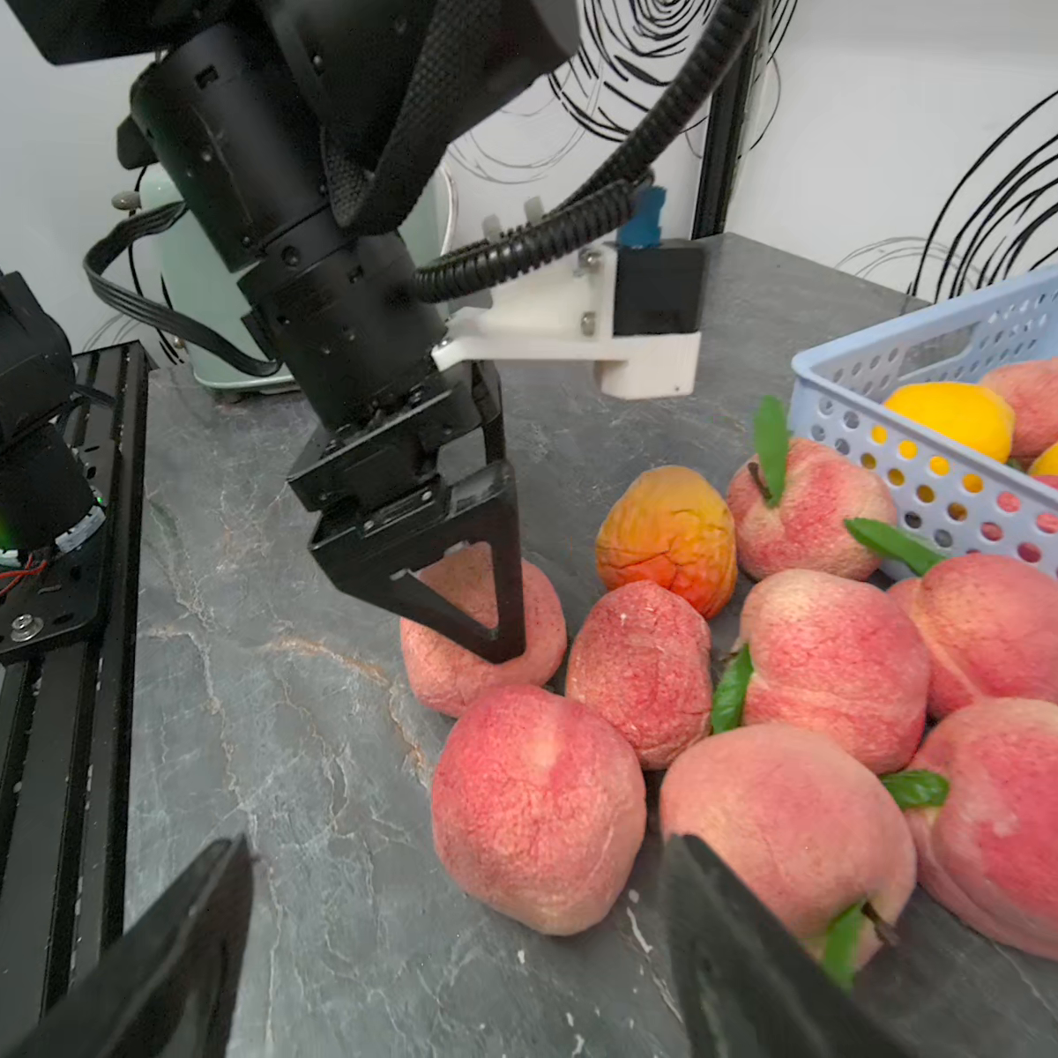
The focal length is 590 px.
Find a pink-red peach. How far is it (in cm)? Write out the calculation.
Pixel: (535, 780)
Edge pixels: (440, 758), (635, 855)
Apparent size = √((635 - 440)² + (855 - 758)²) = 218 px
Real size ≈ 6.7 cm
Distance = focal length · real size / apparent size = 590 · 6.7 / 218 = 18.1 cm
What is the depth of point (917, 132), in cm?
56.9
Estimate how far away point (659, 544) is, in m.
0.273
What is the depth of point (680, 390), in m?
0.199
